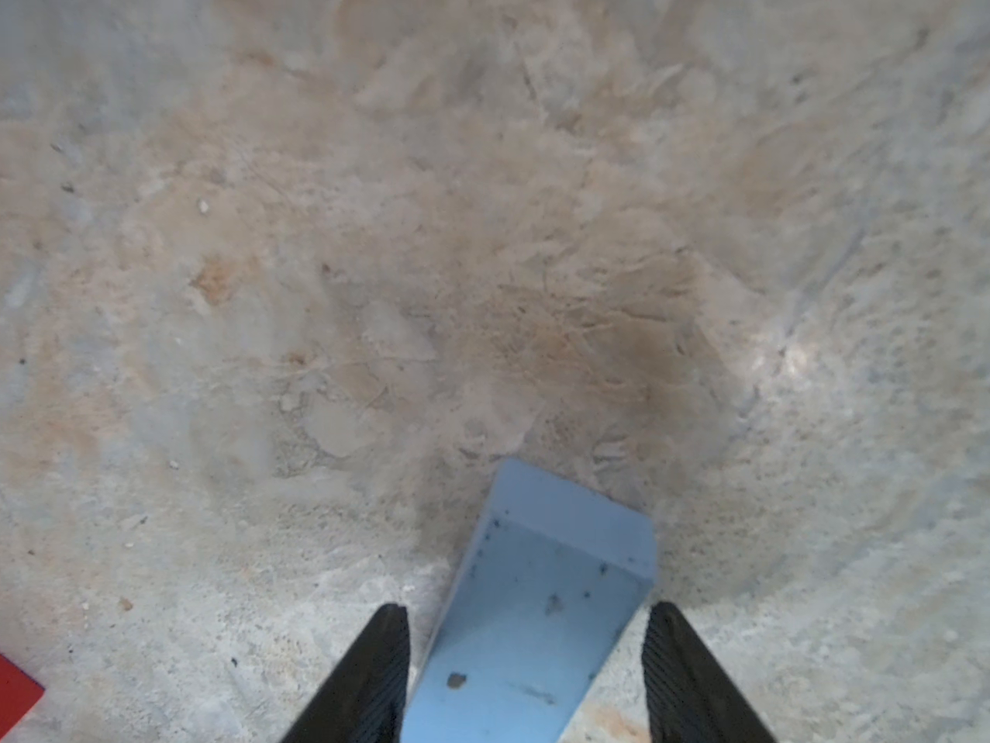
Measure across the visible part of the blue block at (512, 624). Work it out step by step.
Actual size ≈ 2.8 cm
Edge pixels: (448, 599), (604, 662)
Size in pixels = √((604 − 448)² + (662 − 599)²) = 168 px
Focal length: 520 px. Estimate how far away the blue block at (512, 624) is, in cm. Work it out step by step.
Distance = focal length × actual size ÷ size in pixels = 520 × 2.8 ÷ 168 = 8.7 cm
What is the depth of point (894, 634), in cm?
9.6
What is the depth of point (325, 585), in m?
0.11
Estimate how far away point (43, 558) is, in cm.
12.6
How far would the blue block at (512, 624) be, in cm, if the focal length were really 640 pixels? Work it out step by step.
Distance = focal length × actual size ÷ size in pixels = 640 × 2.8 ÷ 168 = 10.7 cm
